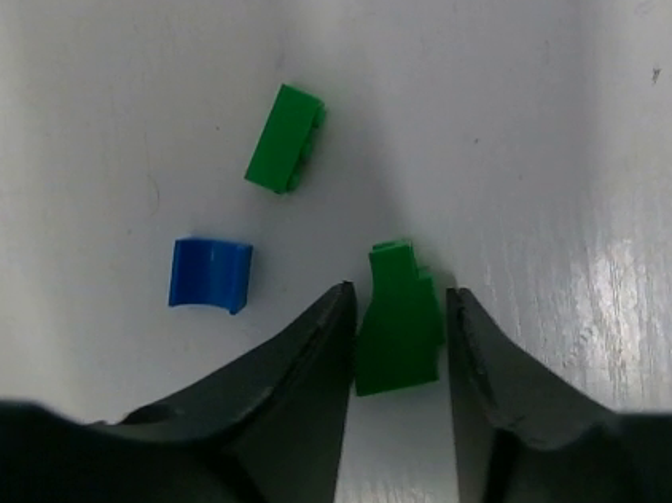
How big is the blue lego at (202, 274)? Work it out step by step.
Actual size: about 1.7 cm
Endpoints: (173, 270), (247, 280)
Apparent size = sqrt((247 - 173)^2 + (280 - 270)^2) = 75 px
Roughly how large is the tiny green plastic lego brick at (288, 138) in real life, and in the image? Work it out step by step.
Actual size: about 2.4 cm
Endpoints: (267, 189), (307, 93)
Apparent size = sqrt((307 - 267)^2 + (189 - 93)^2) = 104 px
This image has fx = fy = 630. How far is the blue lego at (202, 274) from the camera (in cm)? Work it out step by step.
Depth = focal length * actual size / apparent size = 630 * 1.7 / 75 = 14.3 cm
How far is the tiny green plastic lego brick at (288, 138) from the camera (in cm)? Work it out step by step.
Depth = focal length * actual size / apparent size = 630 * 2.4 / 104 = 14.5 cm
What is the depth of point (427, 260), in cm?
15.2
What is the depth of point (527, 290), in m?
0.153
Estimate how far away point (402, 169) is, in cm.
15.0
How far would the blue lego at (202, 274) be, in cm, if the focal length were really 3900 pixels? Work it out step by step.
Depth = focal length * actual size / apparent size = 3900 * 1.7 / 75 = 88.4 cm
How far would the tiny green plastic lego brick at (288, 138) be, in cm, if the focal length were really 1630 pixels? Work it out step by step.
Depth = focal length * actual size / apparent size = 1630 * 2.4 / 104 = 37.6 cm
